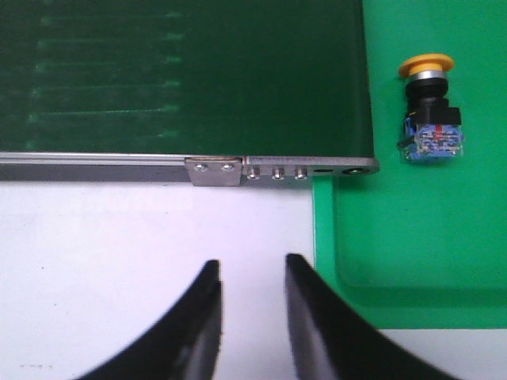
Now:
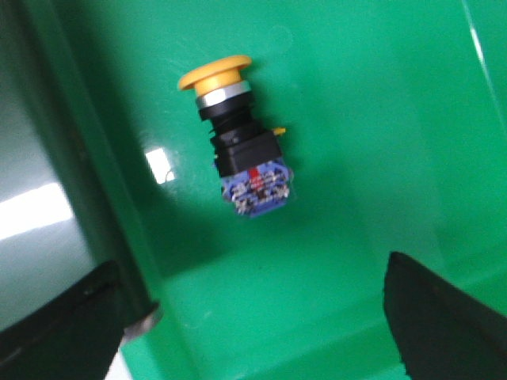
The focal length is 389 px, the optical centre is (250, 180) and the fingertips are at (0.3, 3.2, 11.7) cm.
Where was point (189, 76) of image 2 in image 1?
[412, 58]
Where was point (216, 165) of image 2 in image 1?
[412, 117]
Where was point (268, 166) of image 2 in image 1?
[449, 128]
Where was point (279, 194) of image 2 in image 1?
[450, 150]
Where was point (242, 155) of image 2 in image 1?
[435, 114]
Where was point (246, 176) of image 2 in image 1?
[434, 128]
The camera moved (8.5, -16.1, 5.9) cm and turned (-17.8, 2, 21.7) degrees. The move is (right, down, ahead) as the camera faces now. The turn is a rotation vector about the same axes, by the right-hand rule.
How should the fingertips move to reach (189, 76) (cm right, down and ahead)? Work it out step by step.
Same point in image 1: (412, 58)
Lens distortion: small
Corrected for the turn = (412, 58) rotated by (17.8, -2, -21.7) degrees = (334, -152)
Parallax in y = -152 − 76 = -228 px
Pixels from centre = -152 − 180 = -332 px
Depth = (focal length × move down − pixels from centre × move ahead) / parallax = (389 × (-16.1) − (-332) × 5.9) / (-228) = (-6262.9 − (-1958.8)) / (-228) = -4304.1 / (-228) = 18.9 cm
Right of the camera = (x − centre x) × depth / focal length = (189 − 250) × 18.9 / 389 = -3.0 cm
Down from the camera = (y − centre y) × depth / focal length = (76 − 180) × 18.9 / 389 = -5.1 cm
From the fingertips = (right, down, depth) − fingertips = (-3.0, -5.1, 18.9) − (0.3, 3.2, 11.7) = (-3.3, -8.3, 7.2) cm
Between the fingers? no
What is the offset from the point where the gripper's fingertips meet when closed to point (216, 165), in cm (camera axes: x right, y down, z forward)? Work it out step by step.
Same point in image 1: (412, 117)
Lens distortion: small
Corrected for the turn = (412, 117) rotated by (17.8, -2, -21.7) degrees = (354, -76)
Parallax in y = -76 − 165 = -241 px
Pixels from centre = -76 − 180 = -256 px
Depth = (focal length × move down − pixels from centre × move ahead) / parallax = (389 × (-16.1) − (-256) × 5.9) / (-241) = (-6262.9 − (-1510.4)) / (-241) = -4752.5 / (-241) = 19.7 cm
Right of the camera = (x − centre x) × depth / focal length = (216 − 250) × 19.7 / 389 = -1.7 cm
Down from the camera = (y − centre y) × depth / focal length = (165 − 180) × 19.7 / 389 = -0.8 cm
From the fingertips = (right, down, depth) − fingertips = (-1.7, -0.8, 19.7) − (0.3, 3.2, 11.7) = (-2.0, -4.0, 8.0) cm
Between the fingers? no
